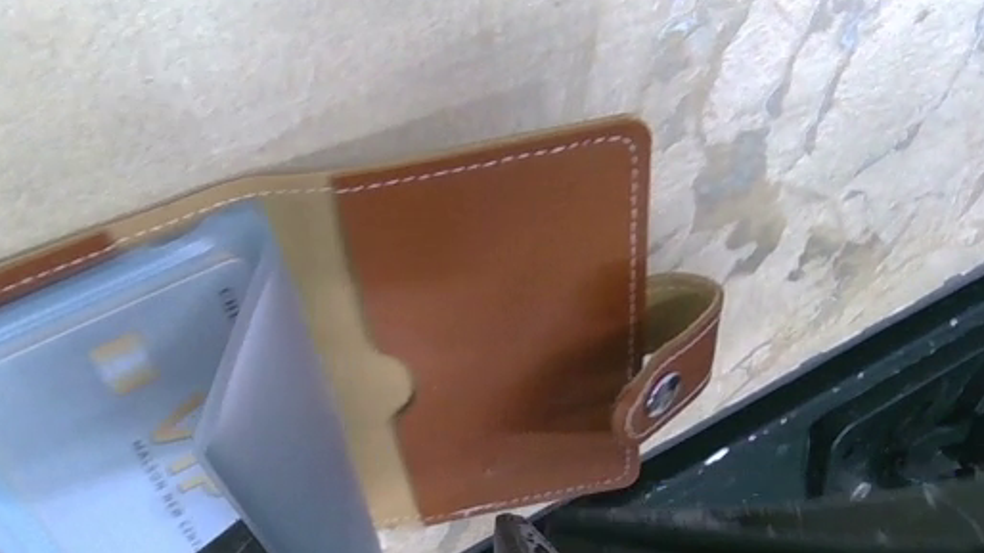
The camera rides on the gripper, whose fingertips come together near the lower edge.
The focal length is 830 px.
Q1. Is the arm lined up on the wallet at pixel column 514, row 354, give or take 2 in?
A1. yes

